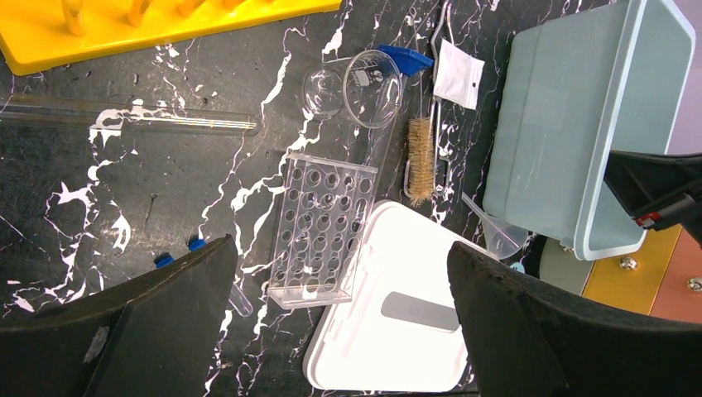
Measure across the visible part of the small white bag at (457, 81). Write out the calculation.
Real span: about 5.8 cm
Endpoints: (454, 101), (463, 51)
Span in the image = sqrt((463 - 454)^2 + (101 - 51)^2) = 51 px
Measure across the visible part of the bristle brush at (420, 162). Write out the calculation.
Real span: about 3.0 cm
Endpoints: (407, 162), (434, 162)
Span in the image = 434 - 407 = 27 px
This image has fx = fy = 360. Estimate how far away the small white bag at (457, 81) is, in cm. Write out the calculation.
Distance from the camera = focal length * real span / span in the image = 360 * 5.8 / 51 = 40.9 cm
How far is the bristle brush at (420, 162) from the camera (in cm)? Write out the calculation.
Distance from the camera = focal length * real span / span in the image = 360 * 3.0 / 27 = 40.0 cm
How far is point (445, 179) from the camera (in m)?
0.445
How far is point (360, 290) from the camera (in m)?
0.380
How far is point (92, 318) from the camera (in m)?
0.066
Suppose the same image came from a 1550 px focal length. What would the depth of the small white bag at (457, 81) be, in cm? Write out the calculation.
Distance from the camera = focal length * real span / span in the image = 1550 * 5.8 / 51 = 176.3 cm
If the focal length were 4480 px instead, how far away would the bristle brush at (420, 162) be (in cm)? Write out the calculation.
Distance from the camera = focal length * real span / span in the image = 4480 * 3.0 / 27 = 497.8 cm
